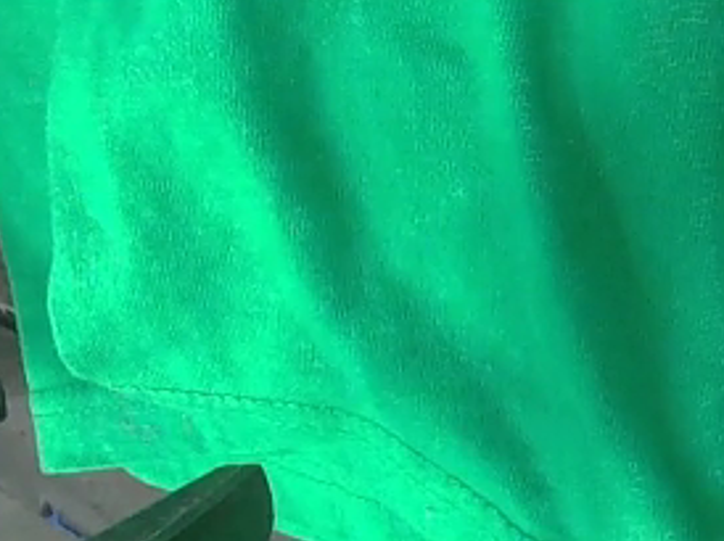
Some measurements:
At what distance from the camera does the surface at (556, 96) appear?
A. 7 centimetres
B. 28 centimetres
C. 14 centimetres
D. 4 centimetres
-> C
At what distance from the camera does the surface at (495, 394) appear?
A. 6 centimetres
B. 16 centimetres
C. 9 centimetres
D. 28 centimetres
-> B
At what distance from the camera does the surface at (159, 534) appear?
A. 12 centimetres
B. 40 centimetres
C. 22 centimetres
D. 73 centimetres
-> A
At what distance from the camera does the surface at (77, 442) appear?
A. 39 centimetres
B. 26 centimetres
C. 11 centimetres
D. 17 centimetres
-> B
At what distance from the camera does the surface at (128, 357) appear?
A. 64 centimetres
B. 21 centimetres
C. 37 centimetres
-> B
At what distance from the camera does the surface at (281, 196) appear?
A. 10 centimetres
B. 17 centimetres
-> B
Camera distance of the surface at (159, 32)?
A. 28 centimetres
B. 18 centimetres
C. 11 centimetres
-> B
